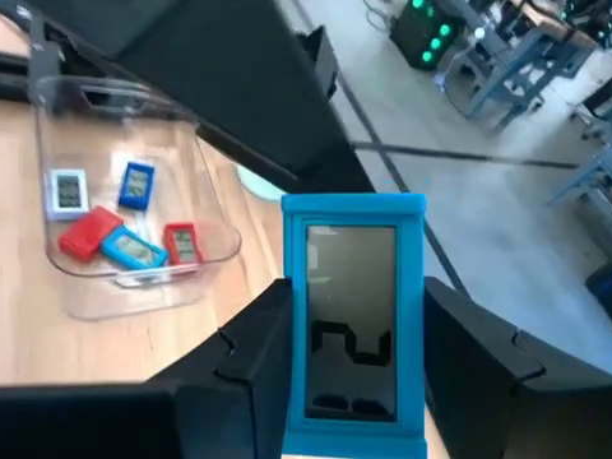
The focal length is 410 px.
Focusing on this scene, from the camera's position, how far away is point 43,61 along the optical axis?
1.753 ft

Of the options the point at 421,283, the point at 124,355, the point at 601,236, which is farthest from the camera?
the point at 601,236

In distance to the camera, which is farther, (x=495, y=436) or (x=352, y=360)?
(x=352, y=360)

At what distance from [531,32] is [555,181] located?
46.67 inches

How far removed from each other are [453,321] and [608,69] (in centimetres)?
622.9

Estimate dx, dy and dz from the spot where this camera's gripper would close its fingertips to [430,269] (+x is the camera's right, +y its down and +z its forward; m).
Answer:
(0.595, 0.178, 1.894)

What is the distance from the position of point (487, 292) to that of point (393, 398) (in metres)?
2.20

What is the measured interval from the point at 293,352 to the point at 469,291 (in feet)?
6.95

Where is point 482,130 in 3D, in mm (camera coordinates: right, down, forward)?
(1437, -803, 3296)

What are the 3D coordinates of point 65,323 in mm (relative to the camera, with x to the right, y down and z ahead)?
(-235, 92, 412)

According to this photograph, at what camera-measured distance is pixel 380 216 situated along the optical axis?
0.10 m

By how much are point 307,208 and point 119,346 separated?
38.9 cm

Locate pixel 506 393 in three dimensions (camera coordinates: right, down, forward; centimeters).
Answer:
(3.0, 2.5, 6.1)

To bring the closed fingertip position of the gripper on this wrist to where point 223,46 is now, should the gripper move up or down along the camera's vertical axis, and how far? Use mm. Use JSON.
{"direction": "up", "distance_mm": 51}

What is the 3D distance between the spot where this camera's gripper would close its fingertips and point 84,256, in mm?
421

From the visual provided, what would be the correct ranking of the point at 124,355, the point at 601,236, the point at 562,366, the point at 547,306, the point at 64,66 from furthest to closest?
the point at 601,236, the point at 547,306, the point at 64,66, the point at 124,355, the point at 562,366

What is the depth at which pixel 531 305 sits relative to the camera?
7.132 feet

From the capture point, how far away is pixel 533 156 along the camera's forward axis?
340.7 cm

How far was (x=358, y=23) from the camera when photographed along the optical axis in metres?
3.55

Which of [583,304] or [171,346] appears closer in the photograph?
[171,346]

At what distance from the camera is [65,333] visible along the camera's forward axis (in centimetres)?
40.6

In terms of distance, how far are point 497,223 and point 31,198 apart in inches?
100.17

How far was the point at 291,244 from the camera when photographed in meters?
0.10

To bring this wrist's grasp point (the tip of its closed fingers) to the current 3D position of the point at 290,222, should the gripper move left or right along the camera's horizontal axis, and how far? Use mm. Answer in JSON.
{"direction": "left", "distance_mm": 18}

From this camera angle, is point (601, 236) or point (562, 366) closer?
point (562, 366)

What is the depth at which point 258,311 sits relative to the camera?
8.5 centimetres

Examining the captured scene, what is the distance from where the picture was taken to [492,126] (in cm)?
341.9
